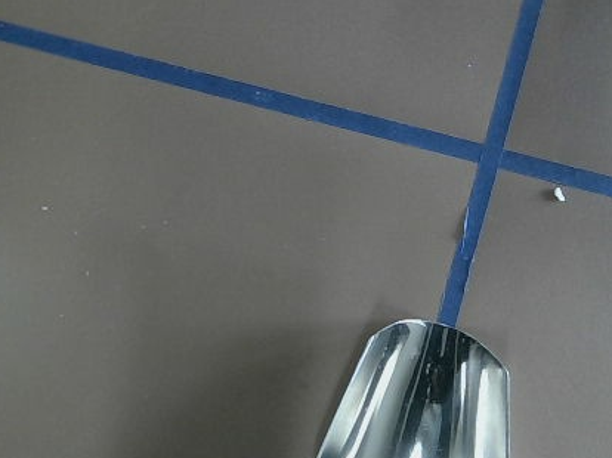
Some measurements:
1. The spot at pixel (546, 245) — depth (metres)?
Around 0.342 metres.
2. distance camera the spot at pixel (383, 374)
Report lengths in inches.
Around 13.1 inches.
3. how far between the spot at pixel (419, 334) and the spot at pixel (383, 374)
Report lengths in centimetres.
Around 2.7 centimetres.
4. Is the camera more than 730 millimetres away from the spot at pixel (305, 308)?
No.
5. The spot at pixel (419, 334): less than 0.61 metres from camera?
Yes.
